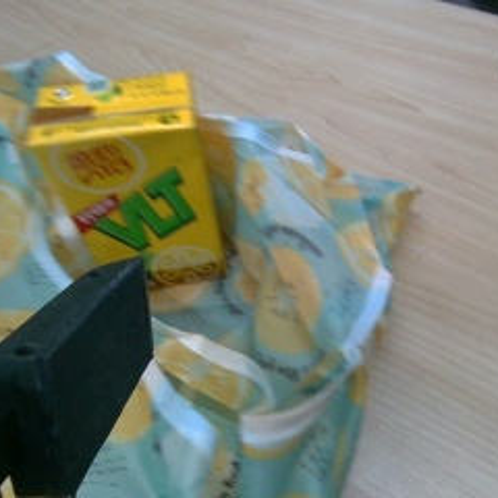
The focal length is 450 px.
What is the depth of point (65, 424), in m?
0.07
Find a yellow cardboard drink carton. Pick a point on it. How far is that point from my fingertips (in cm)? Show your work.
Where the fingertips would meet: at (335, 275), depth ≈ 11.2 cm
Yellow cardboard drink carton: at (113, 140), depth ≈ 18.0 cm
Forward = object depth - fingertip depth = 18.0 - 11.2 = 6.8 cm
Right of the fingertips ≈ -8.4 cm
Down from the fingertips ≈ -5.0 cm
Distance = √(forward² + right² + down²) = √(6.8² + (-8.4)² + (-5.0)²) = 11.9 cm
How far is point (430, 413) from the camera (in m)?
0.21
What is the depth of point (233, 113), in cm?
35.2
